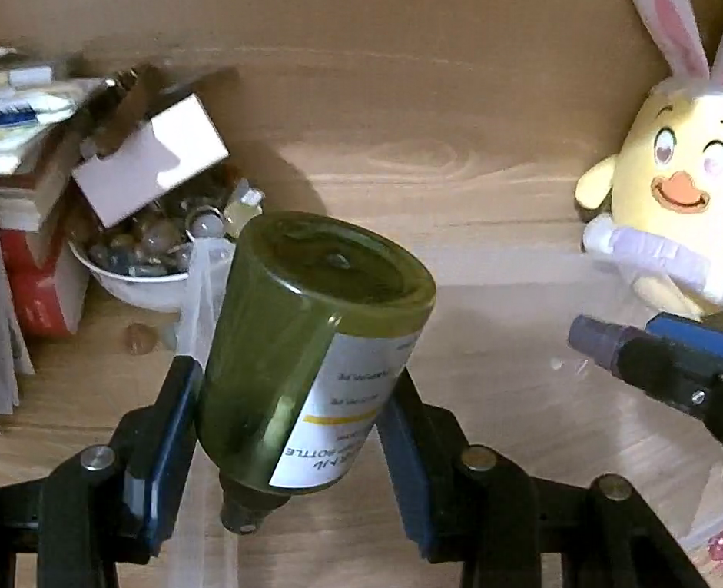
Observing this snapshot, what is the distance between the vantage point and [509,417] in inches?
9.57

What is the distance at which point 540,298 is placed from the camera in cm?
28.0

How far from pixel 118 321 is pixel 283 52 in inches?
7.28

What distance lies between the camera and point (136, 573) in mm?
151

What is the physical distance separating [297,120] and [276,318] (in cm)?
23.0

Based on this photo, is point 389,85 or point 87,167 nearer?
point 87,167

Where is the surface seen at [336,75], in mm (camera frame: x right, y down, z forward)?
(-12, -133, 267)

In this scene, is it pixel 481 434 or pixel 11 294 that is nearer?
pixel 11 294

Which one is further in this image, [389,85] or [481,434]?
[389,85]

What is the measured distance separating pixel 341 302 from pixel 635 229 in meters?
0.296

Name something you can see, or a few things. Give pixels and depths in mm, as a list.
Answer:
- green bottle (306, 353): 81 mm

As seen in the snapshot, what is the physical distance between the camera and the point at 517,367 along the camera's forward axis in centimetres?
27.0

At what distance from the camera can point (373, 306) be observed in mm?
82

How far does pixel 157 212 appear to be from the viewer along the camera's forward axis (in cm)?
21.9

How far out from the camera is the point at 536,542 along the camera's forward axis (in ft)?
0.203

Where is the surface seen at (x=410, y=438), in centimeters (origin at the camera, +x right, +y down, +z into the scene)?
(1.0, 2.8, 8.8)

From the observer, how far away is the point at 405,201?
344mm

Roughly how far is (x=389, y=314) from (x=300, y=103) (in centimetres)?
22.9
